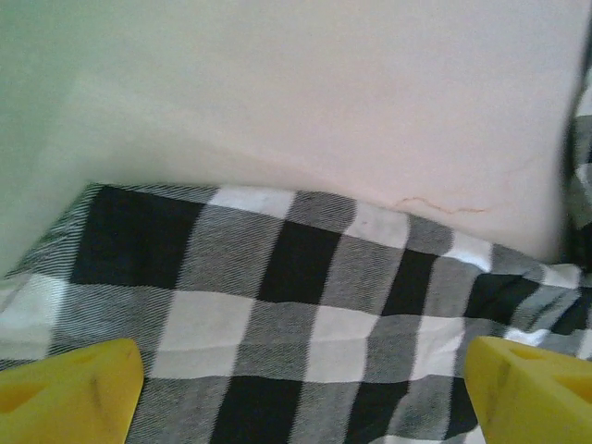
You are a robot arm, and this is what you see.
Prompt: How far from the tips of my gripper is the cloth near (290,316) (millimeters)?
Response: The fingertips are 91 mm from the cloth near (290,316).

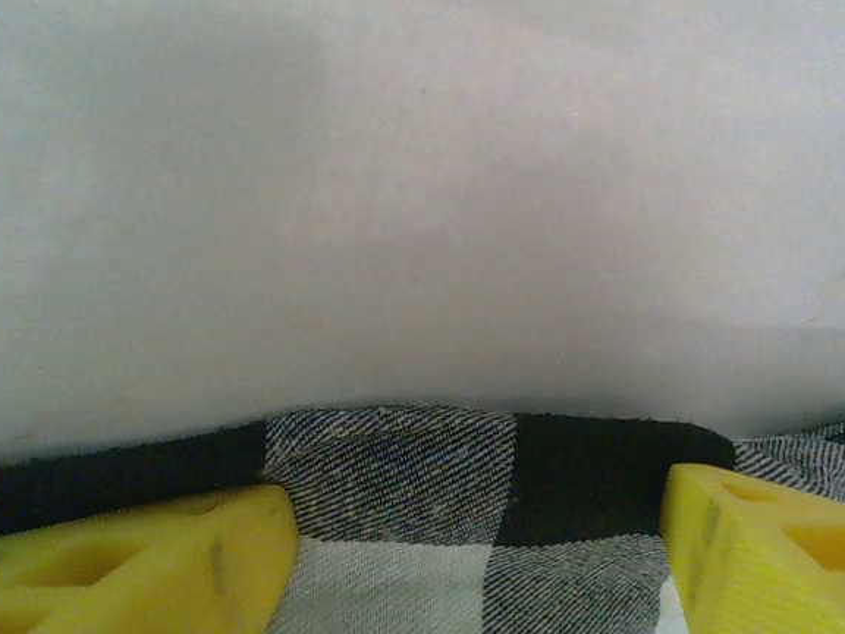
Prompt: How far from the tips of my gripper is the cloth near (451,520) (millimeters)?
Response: The fingertips are 4 mm from the cloth near (451,520).

